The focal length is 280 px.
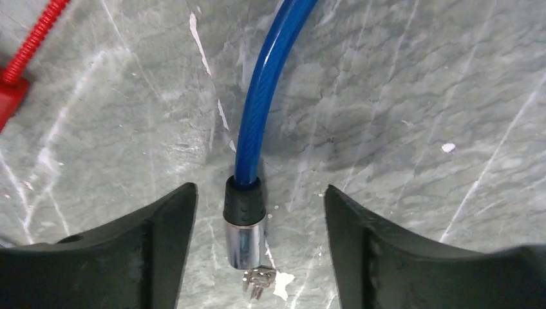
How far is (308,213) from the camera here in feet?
0.590

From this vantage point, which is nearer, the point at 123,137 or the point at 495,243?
the point at 123,137

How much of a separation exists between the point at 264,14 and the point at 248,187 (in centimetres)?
8.3

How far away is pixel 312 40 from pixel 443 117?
81 millimetres

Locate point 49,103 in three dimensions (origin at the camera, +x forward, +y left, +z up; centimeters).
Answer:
(14.7, 11.9, 2.8)

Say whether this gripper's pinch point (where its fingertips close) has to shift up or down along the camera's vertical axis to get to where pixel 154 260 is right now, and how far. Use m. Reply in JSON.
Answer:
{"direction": "down", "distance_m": 0.018}

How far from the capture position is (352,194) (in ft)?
0.562

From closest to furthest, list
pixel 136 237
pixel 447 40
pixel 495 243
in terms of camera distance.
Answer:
1. pixel 136 237
2. pixel 447 40
3. pixel 495 243

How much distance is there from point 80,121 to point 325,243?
0.169 metres

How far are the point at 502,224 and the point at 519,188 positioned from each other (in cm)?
2.9

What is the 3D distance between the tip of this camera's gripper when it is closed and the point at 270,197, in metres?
0.027

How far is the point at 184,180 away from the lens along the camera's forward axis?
0.556ft

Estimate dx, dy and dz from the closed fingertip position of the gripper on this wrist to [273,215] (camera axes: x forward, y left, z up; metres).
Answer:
(0.033, -0.007, -0.022)

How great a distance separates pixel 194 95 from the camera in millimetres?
143

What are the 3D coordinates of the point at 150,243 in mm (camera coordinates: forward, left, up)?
(90, 40, -29)

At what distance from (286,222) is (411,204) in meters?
0.079

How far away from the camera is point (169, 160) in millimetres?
163

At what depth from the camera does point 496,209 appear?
174 millimetres

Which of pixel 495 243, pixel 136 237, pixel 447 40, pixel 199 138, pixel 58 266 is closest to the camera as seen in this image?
pixel 58 266

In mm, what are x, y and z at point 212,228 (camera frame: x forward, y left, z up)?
(189, 40, -49)

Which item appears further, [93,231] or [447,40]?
[447,40]

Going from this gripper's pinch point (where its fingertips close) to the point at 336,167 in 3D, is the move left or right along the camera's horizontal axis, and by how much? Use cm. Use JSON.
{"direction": "right", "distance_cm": 4.3}

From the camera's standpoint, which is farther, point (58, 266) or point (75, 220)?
point (75, 220)

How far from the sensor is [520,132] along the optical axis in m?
0.148

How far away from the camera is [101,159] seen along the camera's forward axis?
0.164m

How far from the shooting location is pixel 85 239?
2.92 inches

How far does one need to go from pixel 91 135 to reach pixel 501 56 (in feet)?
0.703
